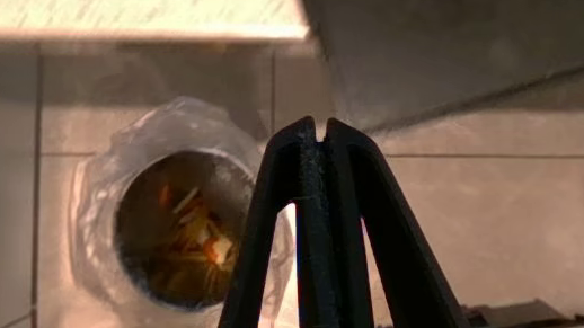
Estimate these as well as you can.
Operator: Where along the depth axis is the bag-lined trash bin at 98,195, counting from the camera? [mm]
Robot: Approximately 814 mm.
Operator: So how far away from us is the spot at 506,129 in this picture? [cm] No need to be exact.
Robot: It's roughly 120 cm from the lens.
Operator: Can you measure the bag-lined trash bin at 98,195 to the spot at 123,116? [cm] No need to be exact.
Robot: Close to 34 cm.
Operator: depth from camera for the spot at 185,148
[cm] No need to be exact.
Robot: Its depth is about 86 cm.
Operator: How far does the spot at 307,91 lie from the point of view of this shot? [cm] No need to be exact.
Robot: The spot at 307,91 sits about 117 cm away.
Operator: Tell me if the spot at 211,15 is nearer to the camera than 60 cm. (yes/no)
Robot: yes
